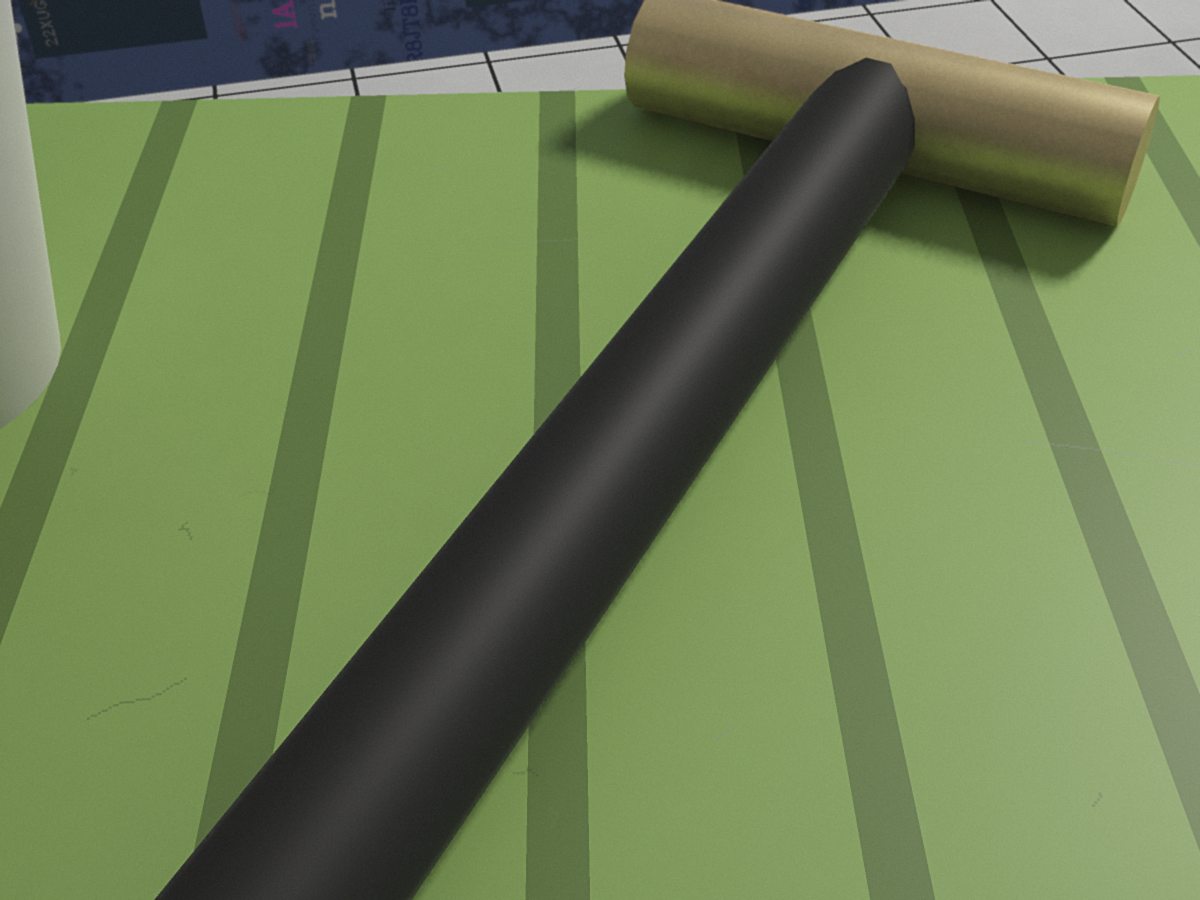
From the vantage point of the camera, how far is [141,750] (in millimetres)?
207

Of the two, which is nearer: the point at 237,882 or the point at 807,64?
the point at 237,882

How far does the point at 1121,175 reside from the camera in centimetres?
28.2

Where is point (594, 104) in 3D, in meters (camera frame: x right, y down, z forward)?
(-0.001, -0.081, 0.339)

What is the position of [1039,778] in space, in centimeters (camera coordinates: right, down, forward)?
(6.1, 4.6, 20.1)

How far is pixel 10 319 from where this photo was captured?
248 mm

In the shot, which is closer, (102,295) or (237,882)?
(237,882)

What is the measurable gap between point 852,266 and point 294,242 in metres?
0.12

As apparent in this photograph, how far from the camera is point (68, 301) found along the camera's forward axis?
285 millimetres

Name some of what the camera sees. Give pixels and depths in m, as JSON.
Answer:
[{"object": "hammer", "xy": [645, 421], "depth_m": 0.221}]

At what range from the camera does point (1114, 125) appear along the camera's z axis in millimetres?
282

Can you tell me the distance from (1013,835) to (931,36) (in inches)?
9.08

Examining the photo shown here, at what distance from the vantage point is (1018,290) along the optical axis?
283 mm

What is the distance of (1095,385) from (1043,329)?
1.7cm

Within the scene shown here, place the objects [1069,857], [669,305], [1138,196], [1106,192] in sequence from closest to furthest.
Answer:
1. [1069,857]
2. [669,305]
3. [1106,192]
4. [1138,196]

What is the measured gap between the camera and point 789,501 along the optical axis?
241 millimetres

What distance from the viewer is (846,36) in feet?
1.00

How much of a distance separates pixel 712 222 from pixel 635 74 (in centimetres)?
7.4
